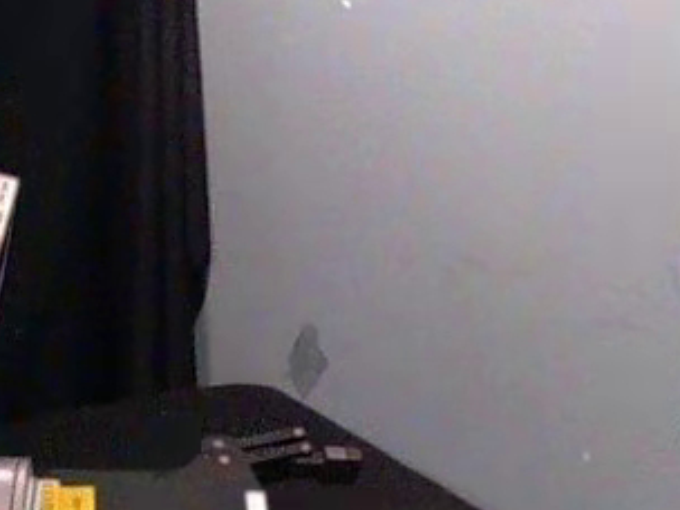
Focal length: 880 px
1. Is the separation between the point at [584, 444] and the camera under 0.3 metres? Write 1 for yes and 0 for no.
0
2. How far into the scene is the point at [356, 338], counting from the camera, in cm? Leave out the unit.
78.5
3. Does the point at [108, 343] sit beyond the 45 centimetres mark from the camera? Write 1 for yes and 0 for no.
1
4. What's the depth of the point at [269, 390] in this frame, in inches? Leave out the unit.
35.5
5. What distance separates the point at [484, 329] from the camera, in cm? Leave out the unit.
65.1
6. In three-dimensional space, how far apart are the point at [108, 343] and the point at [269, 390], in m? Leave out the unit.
0.236
